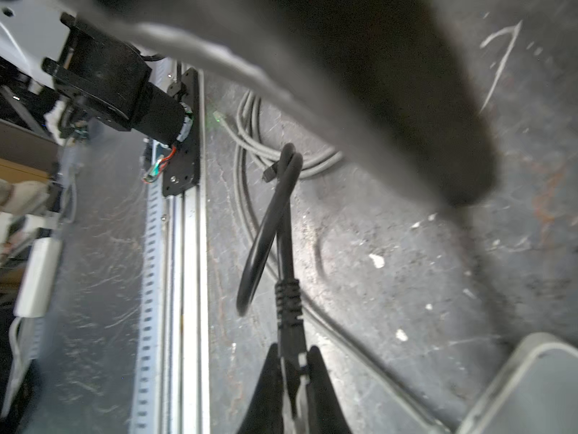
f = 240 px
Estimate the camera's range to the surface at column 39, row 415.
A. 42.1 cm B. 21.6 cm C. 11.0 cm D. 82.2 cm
A
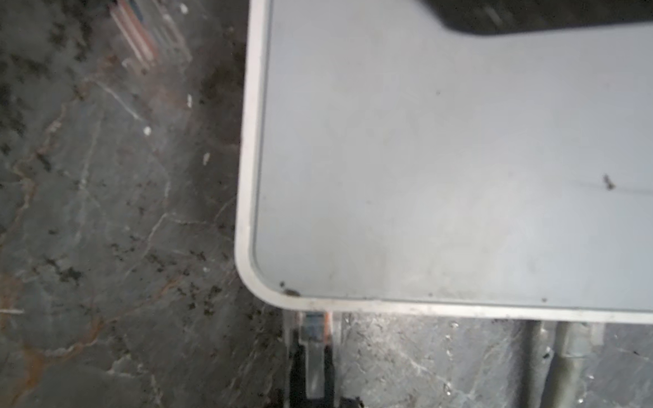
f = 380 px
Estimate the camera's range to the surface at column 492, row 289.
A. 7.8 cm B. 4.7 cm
A
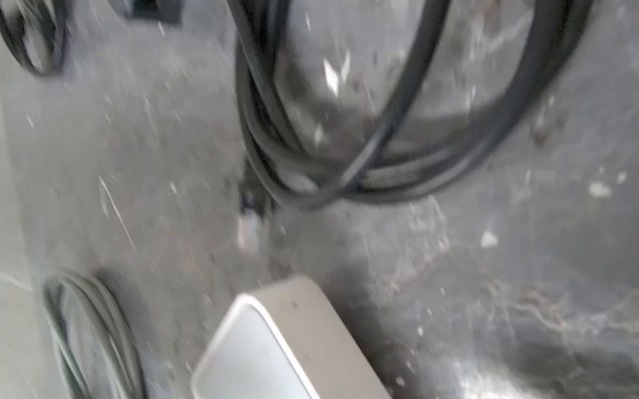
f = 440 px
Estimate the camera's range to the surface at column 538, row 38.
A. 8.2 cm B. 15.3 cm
A
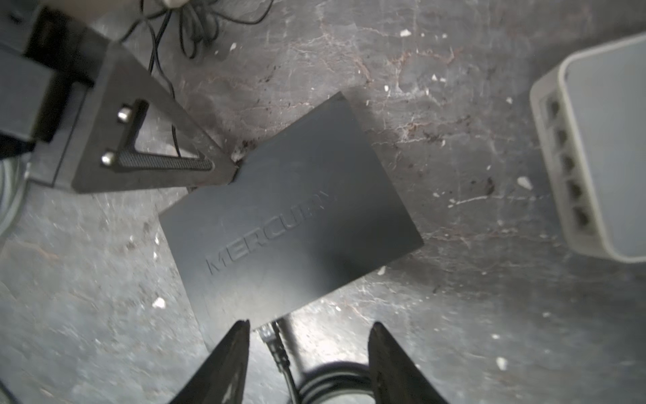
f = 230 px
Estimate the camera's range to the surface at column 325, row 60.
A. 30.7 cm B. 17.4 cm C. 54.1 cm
B
